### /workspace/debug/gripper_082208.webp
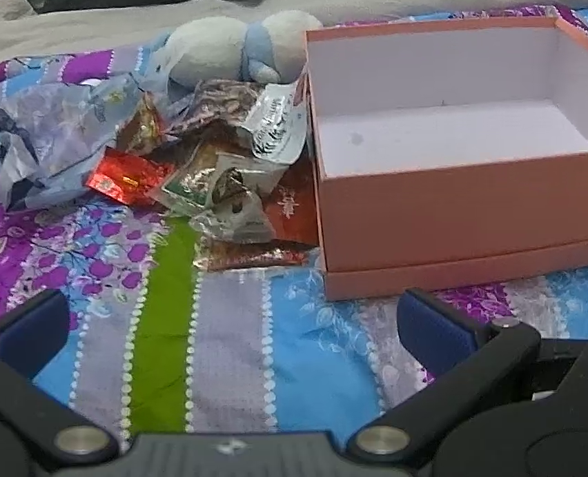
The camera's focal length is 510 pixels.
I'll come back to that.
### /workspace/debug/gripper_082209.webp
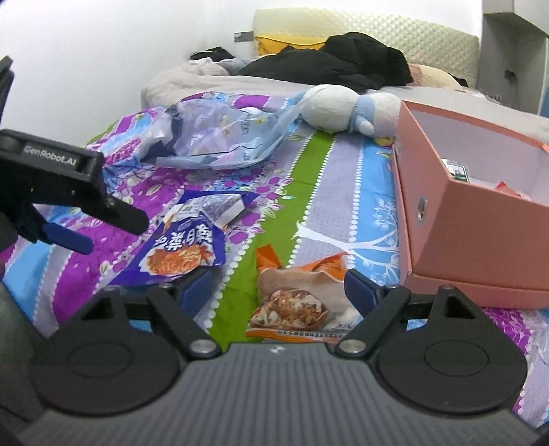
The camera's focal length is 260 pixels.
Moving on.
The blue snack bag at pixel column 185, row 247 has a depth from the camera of 239 mm.
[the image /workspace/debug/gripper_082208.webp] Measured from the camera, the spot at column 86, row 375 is 374 mm away.
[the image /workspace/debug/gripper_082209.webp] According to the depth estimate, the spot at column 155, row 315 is 74 mm from the camera.
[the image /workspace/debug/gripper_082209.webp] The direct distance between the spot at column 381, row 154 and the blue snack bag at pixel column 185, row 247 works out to 382 mm.
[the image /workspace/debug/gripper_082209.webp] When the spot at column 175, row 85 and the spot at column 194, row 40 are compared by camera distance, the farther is the spot at column 194, row 40.
